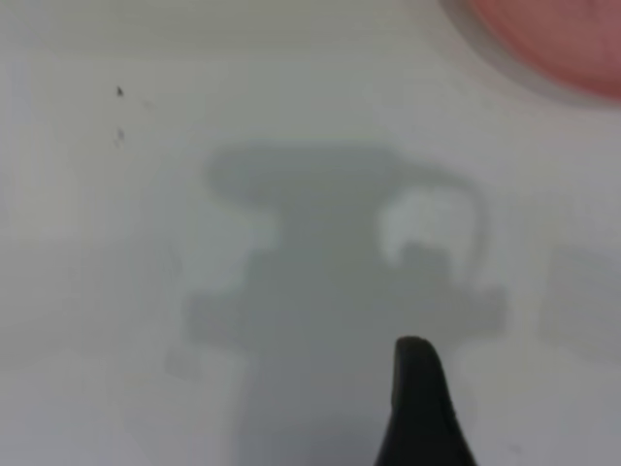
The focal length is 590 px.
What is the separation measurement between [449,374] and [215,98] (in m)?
0.180

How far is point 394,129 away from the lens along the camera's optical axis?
29.2 cm

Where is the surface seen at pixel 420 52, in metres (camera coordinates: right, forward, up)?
(0.050, 0.289, 0.091)

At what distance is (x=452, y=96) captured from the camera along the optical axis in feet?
0.952

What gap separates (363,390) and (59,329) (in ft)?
0.514

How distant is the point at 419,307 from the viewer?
298 millimetres

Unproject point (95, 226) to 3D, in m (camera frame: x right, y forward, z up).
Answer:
(-0.111, 0.299, 0.007)

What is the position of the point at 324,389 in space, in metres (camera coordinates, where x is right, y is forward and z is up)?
(0.004, 0.303, -0.076)

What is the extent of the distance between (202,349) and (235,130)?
112 millimetres

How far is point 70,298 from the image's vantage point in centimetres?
30.2

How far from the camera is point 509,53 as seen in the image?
0.945 ft

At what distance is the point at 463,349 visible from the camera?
11.78 inches

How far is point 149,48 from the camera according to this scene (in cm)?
29.1

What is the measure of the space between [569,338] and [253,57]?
8.19 inches

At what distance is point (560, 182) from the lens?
0.292 m

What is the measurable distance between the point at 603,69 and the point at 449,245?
0.110 m

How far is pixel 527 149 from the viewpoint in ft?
0.955

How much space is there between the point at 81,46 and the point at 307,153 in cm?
12.1
